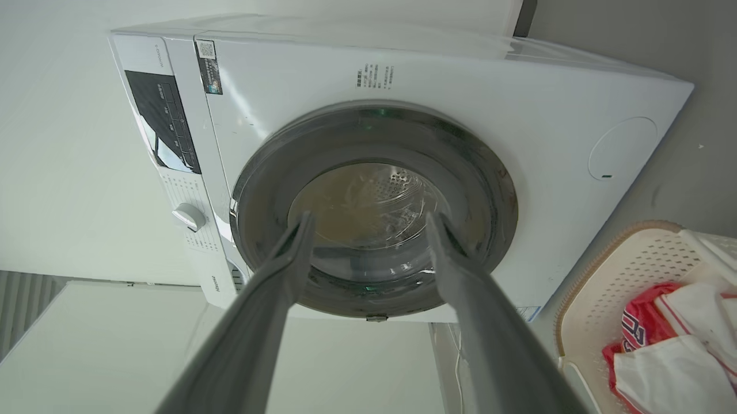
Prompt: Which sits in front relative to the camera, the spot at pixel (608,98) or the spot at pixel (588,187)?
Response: spot at pixel (608,98)

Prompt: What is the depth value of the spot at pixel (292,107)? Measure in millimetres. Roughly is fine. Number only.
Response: 399

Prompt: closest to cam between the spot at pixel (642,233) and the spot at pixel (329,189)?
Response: spot at pixel (642,233)

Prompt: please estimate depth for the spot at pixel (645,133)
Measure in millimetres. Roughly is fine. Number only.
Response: 432

